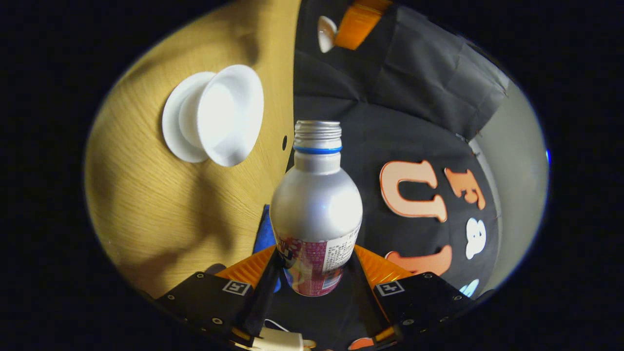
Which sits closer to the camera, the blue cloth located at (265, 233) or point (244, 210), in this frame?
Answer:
Point (244, 210) is the nearer one.
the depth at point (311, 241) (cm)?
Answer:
Around 8.5 cm.
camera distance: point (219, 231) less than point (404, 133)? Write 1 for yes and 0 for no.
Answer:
1
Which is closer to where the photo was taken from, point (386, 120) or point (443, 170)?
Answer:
Going with point (443, 170).
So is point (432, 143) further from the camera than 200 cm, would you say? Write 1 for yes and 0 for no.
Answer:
0
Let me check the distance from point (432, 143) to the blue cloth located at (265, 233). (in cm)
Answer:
Roughly 104.7 cm.
